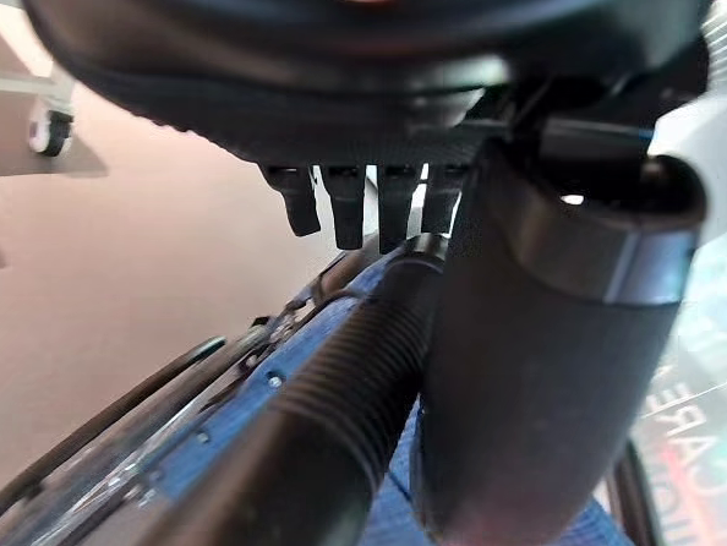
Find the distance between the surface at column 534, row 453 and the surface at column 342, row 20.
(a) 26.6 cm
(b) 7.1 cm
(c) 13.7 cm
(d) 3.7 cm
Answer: b
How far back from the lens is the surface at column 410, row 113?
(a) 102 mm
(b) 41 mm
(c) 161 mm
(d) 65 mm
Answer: d
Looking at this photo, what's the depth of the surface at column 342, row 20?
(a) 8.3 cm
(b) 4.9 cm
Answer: b
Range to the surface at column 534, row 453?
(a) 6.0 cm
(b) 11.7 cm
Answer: a
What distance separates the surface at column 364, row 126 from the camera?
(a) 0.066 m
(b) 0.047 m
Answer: a
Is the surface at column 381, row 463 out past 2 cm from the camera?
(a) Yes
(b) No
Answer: a
